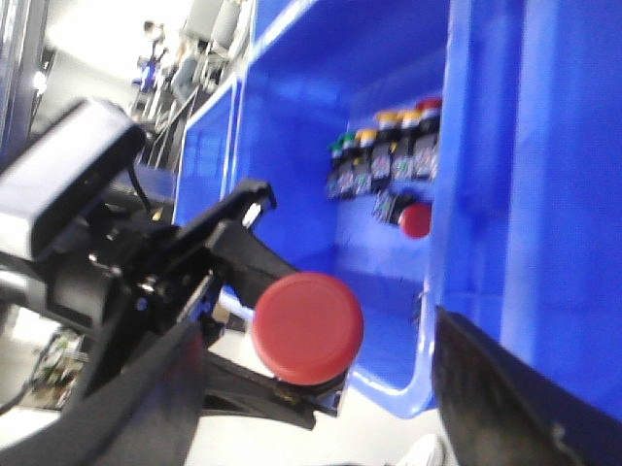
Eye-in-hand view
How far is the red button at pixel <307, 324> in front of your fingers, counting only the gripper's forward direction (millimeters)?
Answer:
Approximately 40 mm
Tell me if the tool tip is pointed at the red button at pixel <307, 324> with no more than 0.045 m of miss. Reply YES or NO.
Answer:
YES
